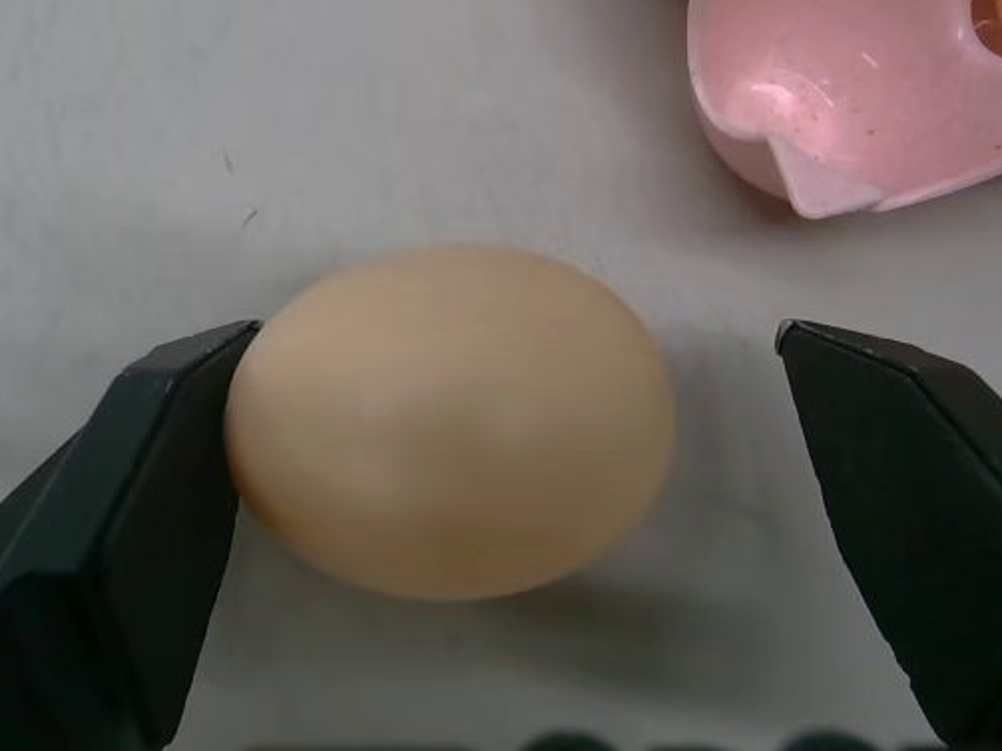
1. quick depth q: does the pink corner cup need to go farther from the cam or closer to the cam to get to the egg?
closer
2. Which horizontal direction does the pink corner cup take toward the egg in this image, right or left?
left
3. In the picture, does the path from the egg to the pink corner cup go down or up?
up
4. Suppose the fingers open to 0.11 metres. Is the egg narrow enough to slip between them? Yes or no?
yes
